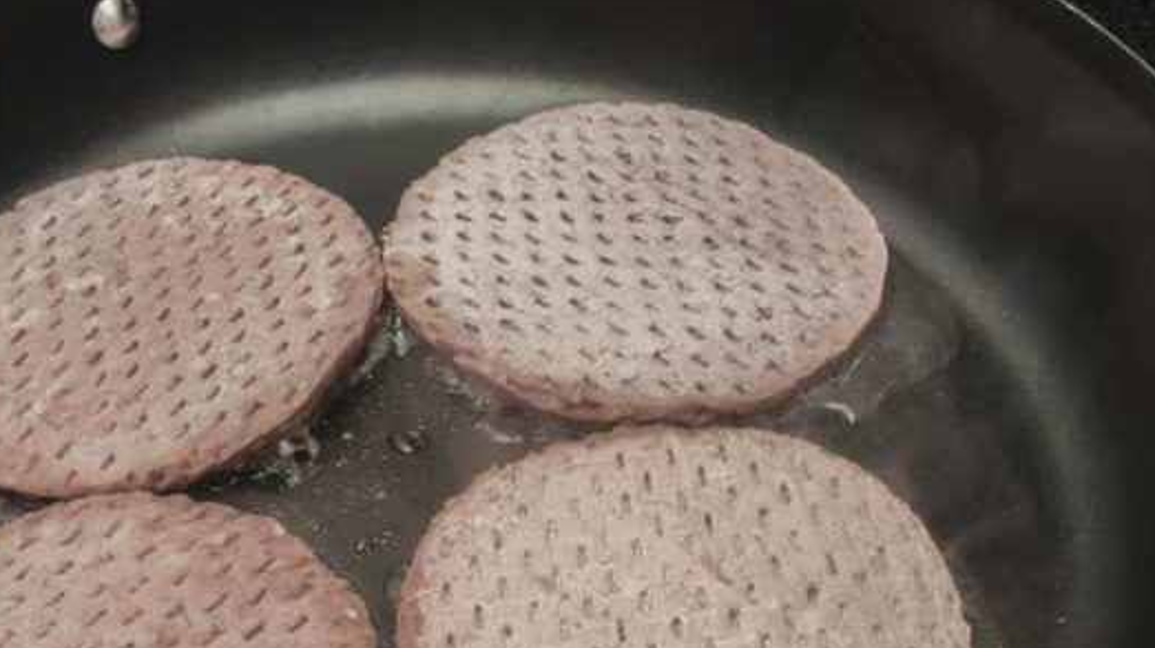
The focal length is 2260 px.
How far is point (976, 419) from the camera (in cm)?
45.7
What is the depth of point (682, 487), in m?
0.427
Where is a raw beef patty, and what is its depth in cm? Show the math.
Pixel: (636, 262)
Edge pixels: (383, 248), (883, 275)
Span in the image = sqrt((883 - 383)^2 + (275 - 248)^2) = 501 px
Real span: about 10.2 cm
Depth = focal length * real span / span in the image = 2260 * 10.2 / 501 = 46.0 cm
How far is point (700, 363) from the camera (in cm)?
44.4
